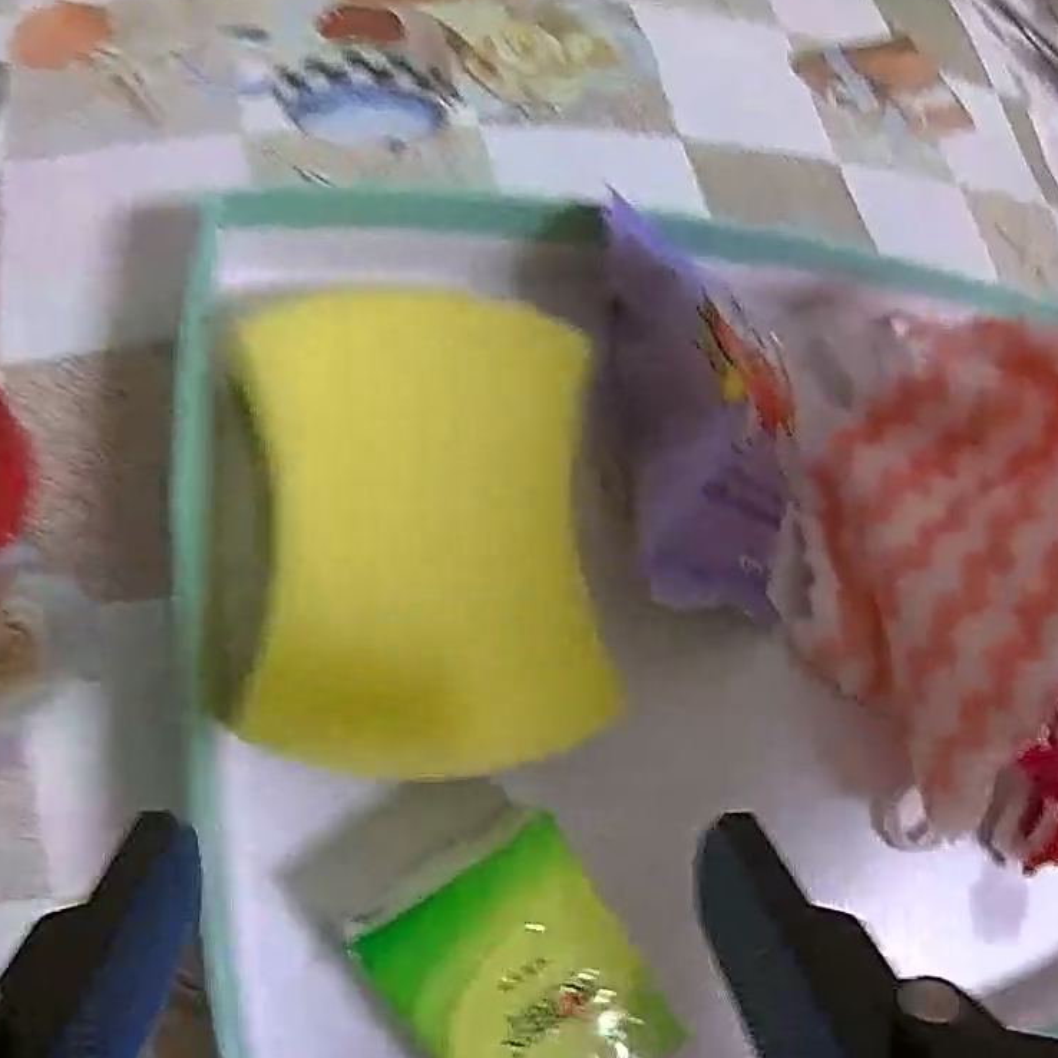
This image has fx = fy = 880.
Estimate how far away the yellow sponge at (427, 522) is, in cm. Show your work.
Actual span ≈ 9.7 cm
Opposite edges: (427, 290), (427, 777)
Apparent span = 777 − 290 = 487 px
Depth = focal length × actual span ÷ apparent span = 880 × 9.7 ÷ 487 = 17.5 cm
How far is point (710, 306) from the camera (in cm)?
17.5
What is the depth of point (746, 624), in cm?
21.1
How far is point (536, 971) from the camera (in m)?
0.161
